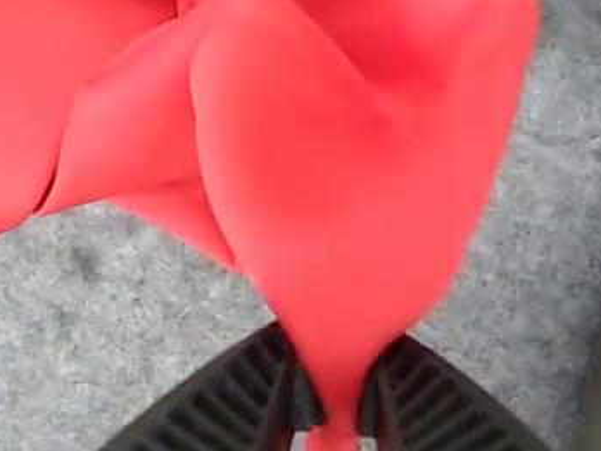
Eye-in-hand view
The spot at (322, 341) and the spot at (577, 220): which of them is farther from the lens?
spot at (577, 220)

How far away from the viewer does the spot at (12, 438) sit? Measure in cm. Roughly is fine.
27

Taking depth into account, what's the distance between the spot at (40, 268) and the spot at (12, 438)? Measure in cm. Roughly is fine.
6

